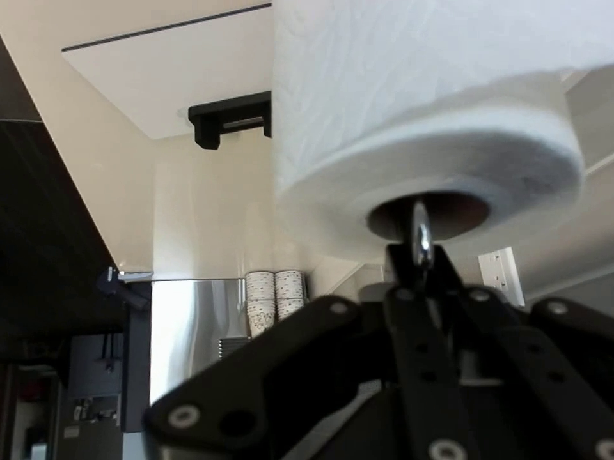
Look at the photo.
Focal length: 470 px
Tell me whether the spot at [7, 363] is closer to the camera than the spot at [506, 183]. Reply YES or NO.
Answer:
NO
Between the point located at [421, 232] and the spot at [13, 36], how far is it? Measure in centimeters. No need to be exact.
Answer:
56
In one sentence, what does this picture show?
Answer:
A close-up view from a black gripper shows a white paper roll just beyond it, with a light-coloured surface and a metallic panel in the background.
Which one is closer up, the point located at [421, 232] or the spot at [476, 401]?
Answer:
spot at [476, 401]
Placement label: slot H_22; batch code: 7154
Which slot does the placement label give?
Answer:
Slot H_22
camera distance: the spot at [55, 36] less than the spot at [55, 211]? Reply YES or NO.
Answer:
YES
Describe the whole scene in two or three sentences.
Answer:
A white paper roll with an open cardboard core fills the upper right, just beyond a black mechanical gripper with visible screws. Behind them is a pale, glossy surface with a white panel and a black fitting on it. Lower down are a shiny metallic surface, stacks of speckled cup-like items and a dark area on the left.
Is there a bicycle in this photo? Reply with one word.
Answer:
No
